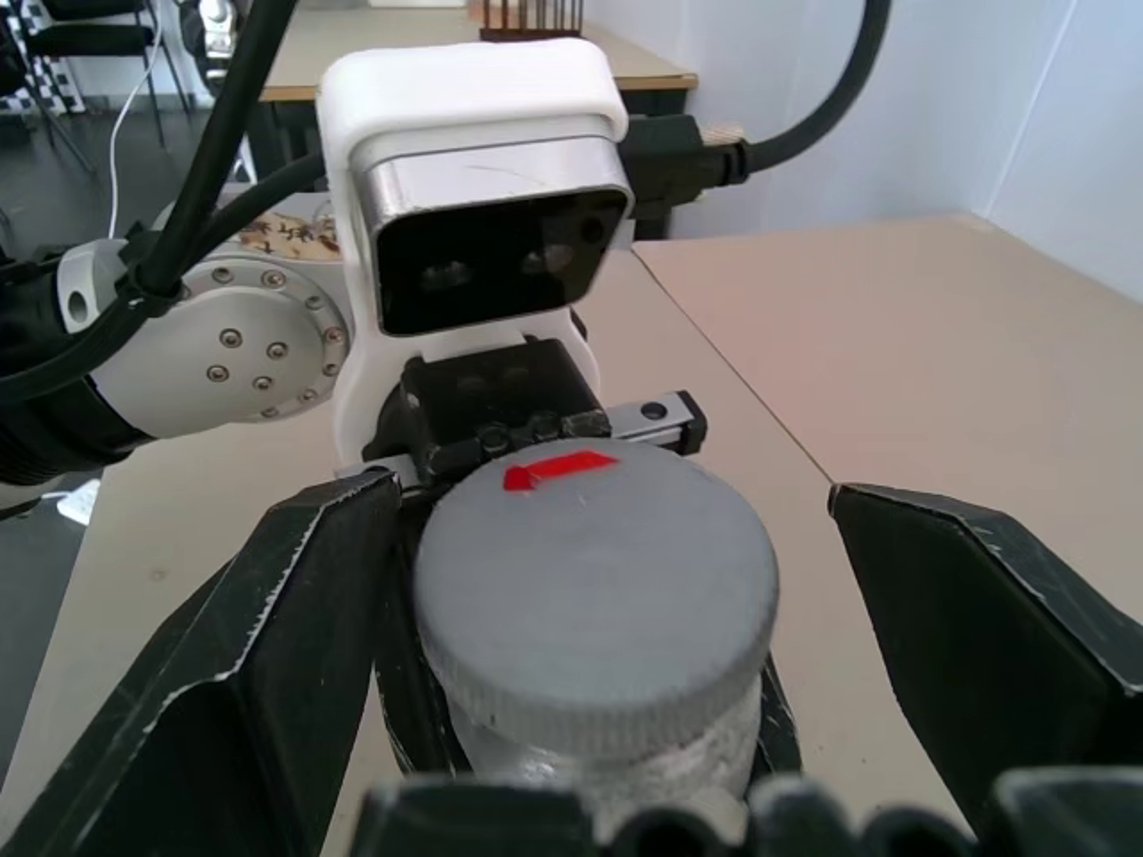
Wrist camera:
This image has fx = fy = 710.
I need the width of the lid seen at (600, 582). 4.3 centimeters
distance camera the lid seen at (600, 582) 8.4 centimeters
